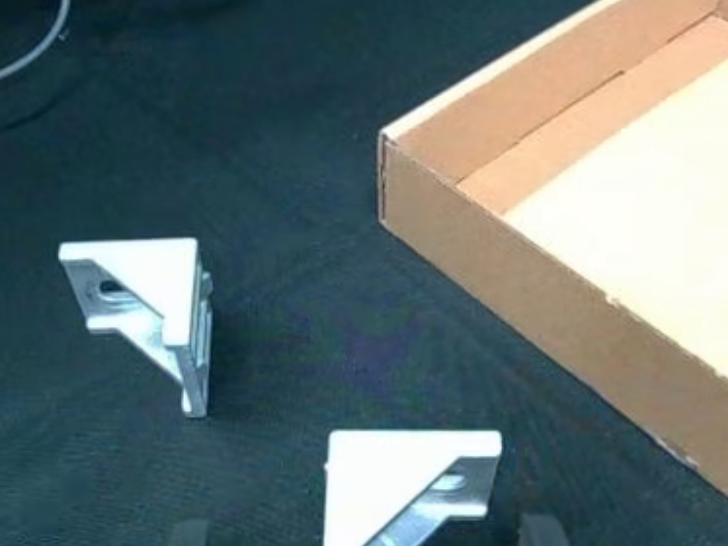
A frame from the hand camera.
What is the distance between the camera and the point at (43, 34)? 344 mm.
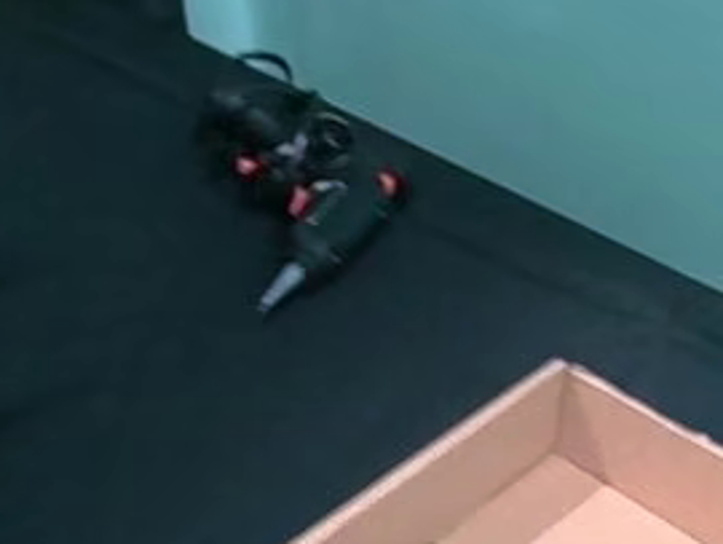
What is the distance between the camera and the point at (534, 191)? 920 mm.
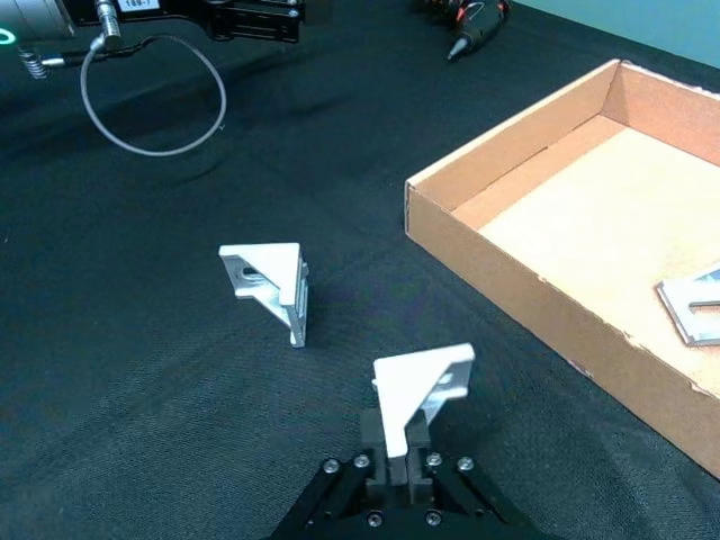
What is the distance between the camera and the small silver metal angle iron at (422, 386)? 160 mm.
